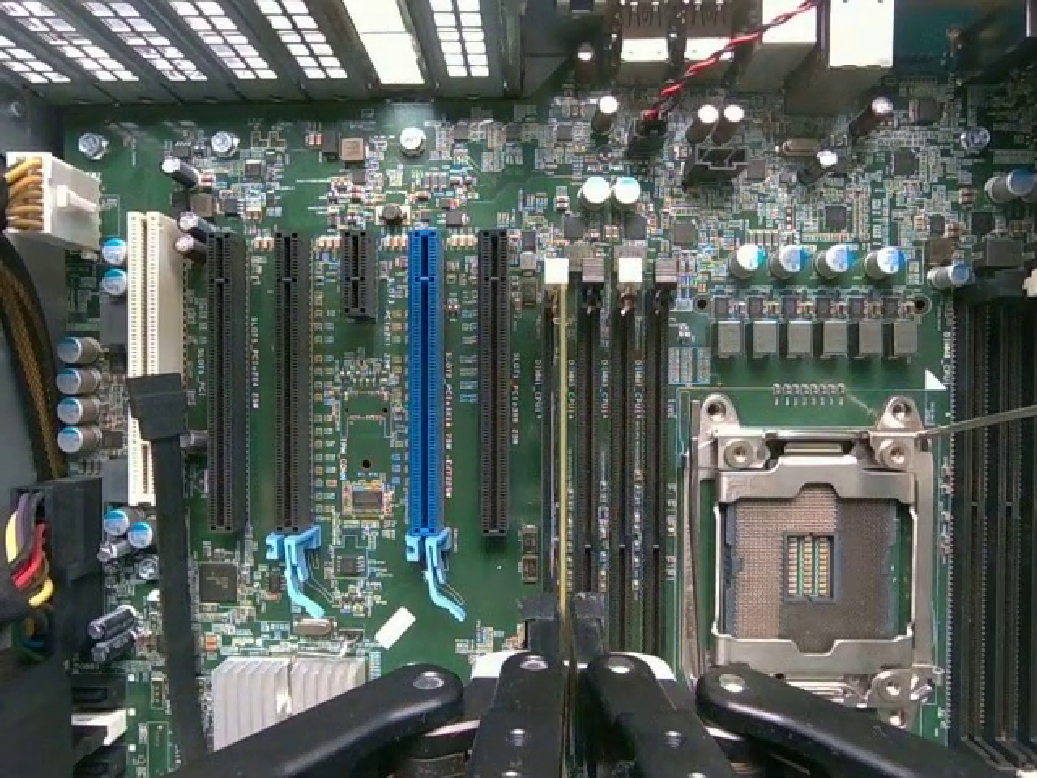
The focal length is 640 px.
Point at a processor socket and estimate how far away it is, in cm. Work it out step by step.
Position in the image: (817, 550)
Endpoints: (684, 558), (932, 558)
Apparent span = 932 − 684 = 248 px
Physical span ≈ 7.6 cm
Distance = focal length × physical span ÷ apparent span = 640 × 7.6 ÷ 248 = 19.6 cm
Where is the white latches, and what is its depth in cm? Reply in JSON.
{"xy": [558, 271], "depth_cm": 17.7}
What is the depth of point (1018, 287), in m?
0.175
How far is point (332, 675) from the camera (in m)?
0.192
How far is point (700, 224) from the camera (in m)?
0.195
